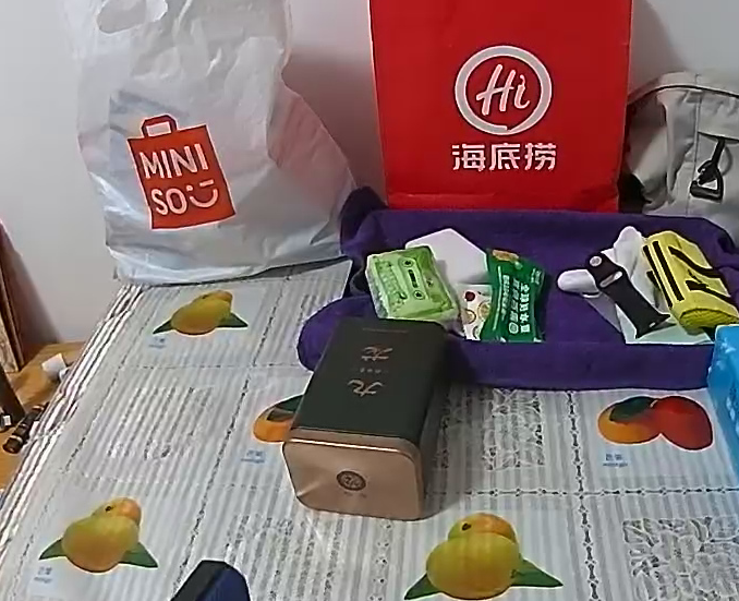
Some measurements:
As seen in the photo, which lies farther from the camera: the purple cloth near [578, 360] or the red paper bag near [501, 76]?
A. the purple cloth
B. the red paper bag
B. the red paper bag
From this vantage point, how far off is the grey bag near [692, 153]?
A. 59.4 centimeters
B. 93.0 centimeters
A. 59.4 centimeters
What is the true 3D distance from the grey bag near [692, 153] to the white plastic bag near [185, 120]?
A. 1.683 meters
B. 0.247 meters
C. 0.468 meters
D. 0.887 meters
C. 0.468 meters
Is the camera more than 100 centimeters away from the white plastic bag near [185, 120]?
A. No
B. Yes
A. No
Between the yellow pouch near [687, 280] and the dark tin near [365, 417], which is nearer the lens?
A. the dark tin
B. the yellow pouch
A. the dark tin
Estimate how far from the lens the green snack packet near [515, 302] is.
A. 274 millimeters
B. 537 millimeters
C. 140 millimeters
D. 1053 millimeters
B. 537 millimeters
